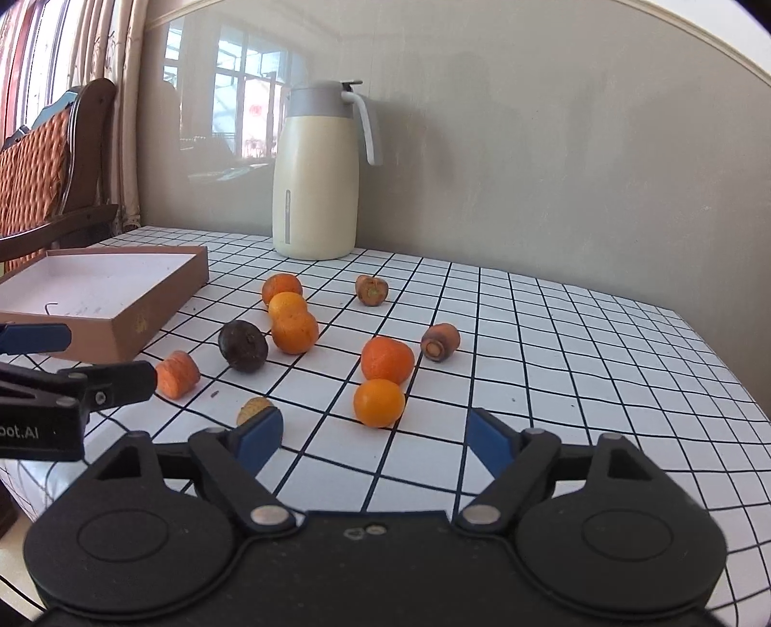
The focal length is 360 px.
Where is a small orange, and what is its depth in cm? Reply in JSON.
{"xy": [378, 399], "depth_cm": 21.9}
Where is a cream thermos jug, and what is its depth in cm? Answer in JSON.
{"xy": [317, 159], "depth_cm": 45.8}
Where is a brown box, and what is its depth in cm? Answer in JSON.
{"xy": [113, 297], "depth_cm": 36.1}
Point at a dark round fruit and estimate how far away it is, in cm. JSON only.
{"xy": [242, 342], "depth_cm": 25.7}
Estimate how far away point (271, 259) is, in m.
0.524
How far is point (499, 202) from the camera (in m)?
0.536
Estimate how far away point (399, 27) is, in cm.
44.7
